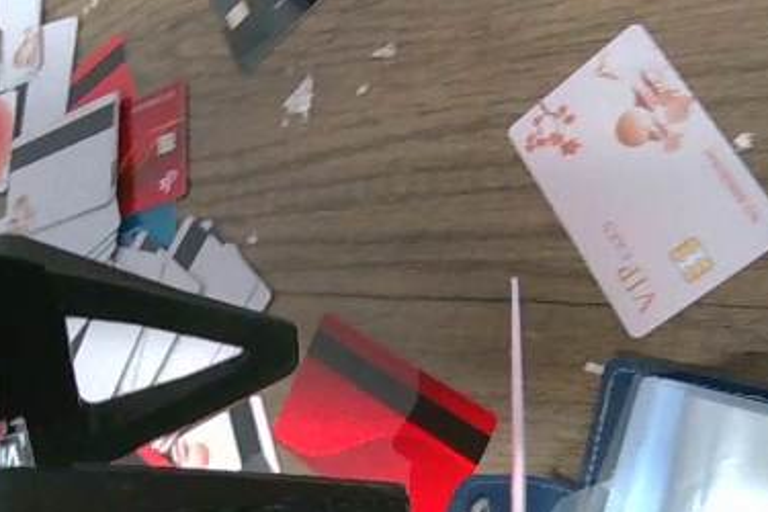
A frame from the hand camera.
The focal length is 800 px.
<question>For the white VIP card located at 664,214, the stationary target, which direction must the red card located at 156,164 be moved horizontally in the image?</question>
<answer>right</answer>
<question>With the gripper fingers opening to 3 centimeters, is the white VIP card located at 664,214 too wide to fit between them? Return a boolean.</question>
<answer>true</answer>
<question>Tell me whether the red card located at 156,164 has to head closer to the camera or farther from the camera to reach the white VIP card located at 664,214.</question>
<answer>closer</answer>
